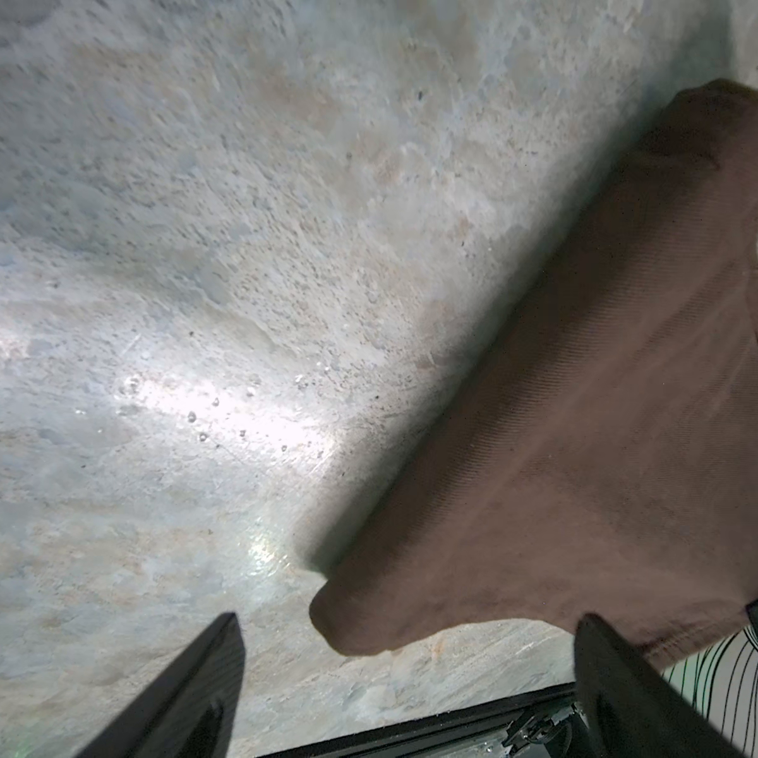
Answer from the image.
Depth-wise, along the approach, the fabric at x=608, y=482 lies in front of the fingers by 13.4cm.
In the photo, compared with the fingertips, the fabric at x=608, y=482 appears higher.
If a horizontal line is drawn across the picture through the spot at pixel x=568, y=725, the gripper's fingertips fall above it.
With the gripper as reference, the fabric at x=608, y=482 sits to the right.
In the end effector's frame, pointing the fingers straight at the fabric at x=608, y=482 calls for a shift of 11.8cm to the right and 6.7cm down.
